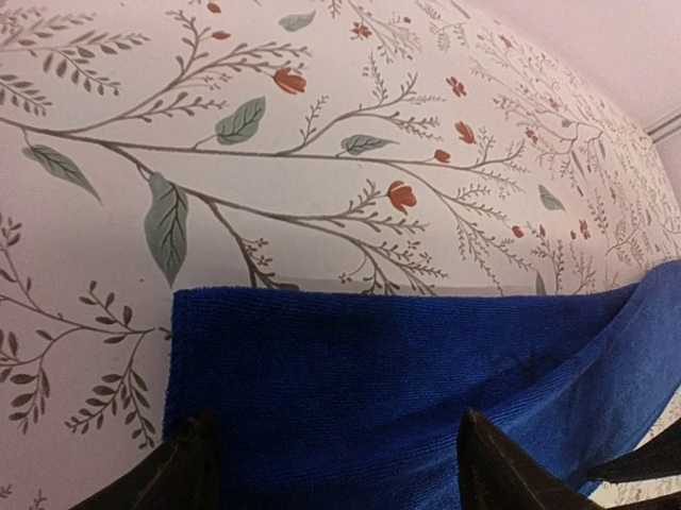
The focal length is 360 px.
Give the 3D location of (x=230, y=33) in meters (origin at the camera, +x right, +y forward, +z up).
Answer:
(-0.052, 0.150, 0.105)

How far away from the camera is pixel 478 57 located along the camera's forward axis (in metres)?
0.24

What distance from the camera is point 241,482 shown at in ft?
0.30

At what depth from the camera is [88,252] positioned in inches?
3.90

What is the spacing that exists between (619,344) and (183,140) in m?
0.29

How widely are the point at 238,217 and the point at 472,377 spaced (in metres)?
0.11

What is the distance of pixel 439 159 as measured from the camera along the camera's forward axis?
17.8 centimetres

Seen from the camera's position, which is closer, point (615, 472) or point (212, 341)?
point (212, 341)

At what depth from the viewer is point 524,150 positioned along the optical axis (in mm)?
221

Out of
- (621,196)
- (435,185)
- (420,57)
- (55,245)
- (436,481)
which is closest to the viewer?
(55,245)

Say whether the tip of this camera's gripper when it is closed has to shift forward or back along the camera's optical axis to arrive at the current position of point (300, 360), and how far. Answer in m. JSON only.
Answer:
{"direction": "forward", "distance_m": 0.018}

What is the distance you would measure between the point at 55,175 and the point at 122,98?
1.63 inches

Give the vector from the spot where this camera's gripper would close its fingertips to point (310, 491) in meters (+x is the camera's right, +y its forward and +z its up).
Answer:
(-0.009, 0.005, -0.026)

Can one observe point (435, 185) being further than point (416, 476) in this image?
Yes

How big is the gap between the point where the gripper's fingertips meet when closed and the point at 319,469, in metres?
0.02

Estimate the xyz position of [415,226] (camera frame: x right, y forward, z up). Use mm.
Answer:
(34, 157, 10)

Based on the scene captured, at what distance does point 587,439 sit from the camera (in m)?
0.16

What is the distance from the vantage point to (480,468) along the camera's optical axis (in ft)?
0.25

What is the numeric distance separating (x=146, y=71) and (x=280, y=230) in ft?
0.30

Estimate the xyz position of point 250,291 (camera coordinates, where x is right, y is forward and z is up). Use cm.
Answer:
(-2.6, 10.8, -1.3)

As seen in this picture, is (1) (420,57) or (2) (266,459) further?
(1) (420,57)

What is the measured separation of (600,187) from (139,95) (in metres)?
0.35

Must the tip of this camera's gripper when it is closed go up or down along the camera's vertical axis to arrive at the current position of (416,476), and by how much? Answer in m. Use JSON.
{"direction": "down", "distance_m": 0.031}

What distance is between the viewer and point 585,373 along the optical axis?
0.559 ft

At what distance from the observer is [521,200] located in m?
0.20

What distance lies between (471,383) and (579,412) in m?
0.09

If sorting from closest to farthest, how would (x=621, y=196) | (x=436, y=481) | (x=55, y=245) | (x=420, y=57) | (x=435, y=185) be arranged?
(x=55, y=245) → (x=436, y=481) → (x=435, y=185) → (x=420, y=57) → (x=621, y=196)
